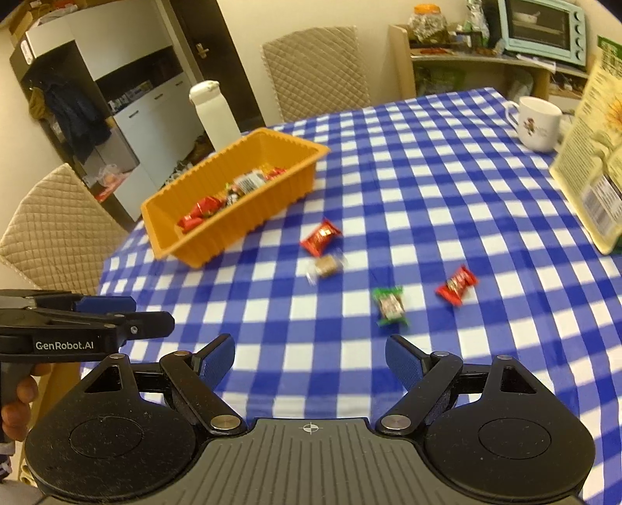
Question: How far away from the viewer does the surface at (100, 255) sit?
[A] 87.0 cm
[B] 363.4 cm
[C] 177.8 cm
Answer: [A] 87.0 cm

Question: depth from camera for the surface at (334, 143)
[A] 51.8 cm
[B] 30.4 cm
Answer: [A] 51.8 cm

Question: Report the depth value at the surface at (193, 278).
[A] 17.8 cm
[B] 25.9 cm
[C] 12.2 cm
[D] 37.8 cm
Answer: [D] 37.8 cm

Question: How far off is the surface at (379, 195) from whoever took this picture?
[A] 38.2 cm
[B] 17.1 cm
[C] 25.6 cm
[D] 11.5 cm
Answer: [A] 38.2 cm

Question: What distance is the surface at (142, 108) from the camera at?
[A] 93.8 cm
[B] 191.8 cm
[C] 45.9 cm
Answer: [B] 191.8 cm

